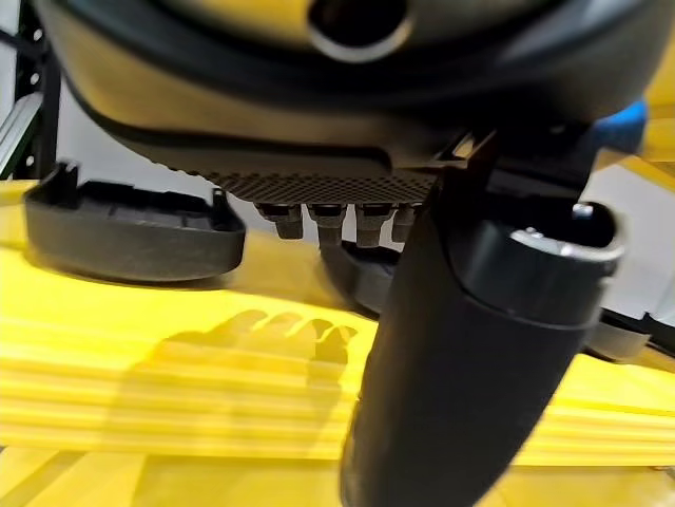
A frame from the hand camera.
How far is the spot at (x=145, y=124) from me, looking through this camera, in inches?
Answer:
Roughly 2.1 inches
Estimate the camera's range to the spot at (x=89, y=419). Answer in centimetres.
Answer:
Roughly 15.8 centimetres
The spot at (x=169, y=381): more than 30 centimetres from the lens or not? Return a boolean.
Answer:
False
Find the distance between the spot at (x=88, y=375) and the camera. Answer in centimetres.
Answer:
Roughly 15.3 centimetres
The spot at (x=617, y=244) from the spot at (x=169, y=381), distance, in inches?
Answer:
Roughly 7.2 inches
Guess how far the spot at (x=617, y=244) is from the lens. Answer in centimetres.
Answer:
Roughly 4.8 centimetres
